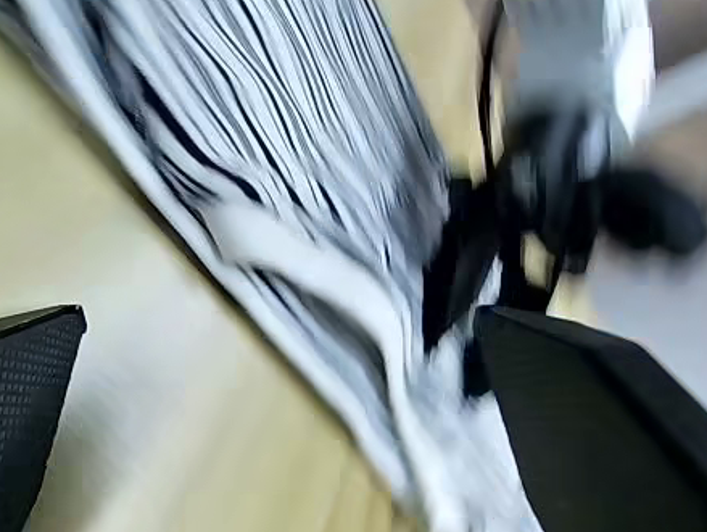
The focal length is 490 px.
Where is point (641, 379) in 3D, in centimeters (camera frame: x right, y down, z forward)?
(3.5, 1.4, 6.5)

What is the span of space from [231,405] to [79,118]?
0.088 metres

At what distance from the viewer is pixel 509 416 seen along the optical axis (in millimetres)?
94

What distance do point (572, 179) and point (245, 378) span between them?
172mm

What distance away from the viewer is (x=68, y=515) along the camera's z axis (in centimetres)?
9.2

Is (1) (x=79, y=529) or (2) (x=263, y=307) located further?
(2) (x=263, y=307)

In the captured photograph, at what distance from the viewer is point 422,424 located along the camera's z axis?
0.710 ft

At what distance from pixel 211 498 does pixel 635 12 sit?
0.271 metres

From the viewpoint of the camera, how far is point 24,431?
0.240ft

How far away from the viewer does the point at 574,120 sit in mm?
243

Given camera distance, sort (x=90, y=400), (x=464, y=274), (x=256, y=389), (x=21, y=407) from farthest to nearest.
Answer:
(x=464, y=274) → (x=256, y=389) → (x=90, y=400) → (x=21, y=407)

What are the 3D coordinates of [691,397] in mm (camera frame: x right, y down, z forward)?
(40, 16, 64)

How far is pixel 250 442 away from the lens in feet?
0.457

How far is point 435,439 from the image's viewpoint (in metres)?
0.224

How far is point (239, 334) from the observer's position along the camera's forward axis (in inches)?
5.79

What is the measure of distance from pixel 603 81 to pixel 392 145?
0.102 metres

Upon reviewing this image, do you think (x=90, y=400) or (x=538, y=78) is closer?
(x=90, y=400)

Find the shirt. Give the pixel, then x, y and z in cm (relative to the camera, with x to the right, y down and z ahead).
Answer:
[255, 115], at (-3.6, -5.4, 17.6)
